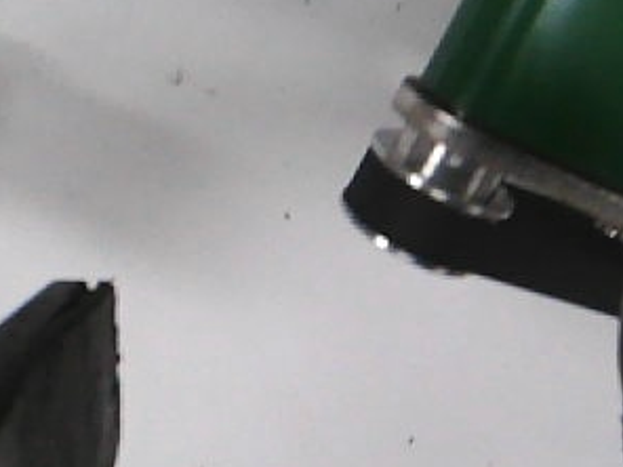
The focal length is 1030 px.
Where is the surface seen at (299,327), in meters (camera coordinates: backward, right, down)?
(-0.261, -0.003, 0.023)

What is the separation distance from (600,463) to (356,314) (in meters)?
0.080

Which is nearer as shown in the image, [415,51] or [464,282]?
[415,51]

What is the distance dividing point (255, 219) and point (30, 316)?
0.143 m

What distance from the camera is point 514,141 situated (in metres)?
0.168

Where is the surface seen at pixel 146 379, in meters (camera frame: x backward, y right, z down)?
(-0.264, -0.040, 0.035)

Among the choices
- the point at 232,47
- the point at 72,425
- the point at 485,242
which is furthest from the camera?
the point at 232,47

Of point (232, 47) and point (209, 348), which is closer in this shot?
point (232, 47)

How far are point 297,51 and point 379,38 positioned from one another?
1.9cm

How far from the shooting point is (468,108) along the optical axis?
0.166m

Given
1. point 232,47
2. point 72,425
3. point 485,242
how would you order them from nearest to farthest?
point 72,425 → point 485,242 → point 232,47

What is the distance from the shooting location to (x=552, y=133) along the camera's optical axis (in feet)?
0.551

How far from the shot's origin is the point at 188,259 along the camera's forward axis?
9.89 inches

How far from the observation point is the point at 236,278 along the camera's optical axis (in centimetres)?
25.4

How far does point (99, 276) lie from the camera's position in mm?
252

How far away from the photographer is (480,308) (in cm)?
26.1

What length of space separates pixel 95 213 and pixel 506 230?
108 millimetres

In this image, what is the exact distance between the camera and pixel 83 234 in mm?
247

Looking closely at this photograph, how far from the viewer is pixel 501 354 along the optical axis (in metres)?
0.267

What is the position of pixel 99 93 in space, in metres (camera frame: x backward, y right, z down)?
(-0.233, -0.048, -0.032)

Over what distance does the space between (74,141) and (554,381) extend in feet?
0.442

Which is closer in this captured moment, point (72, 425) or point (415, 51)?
point (72, 425)

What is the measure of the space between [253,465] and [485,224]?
127mm
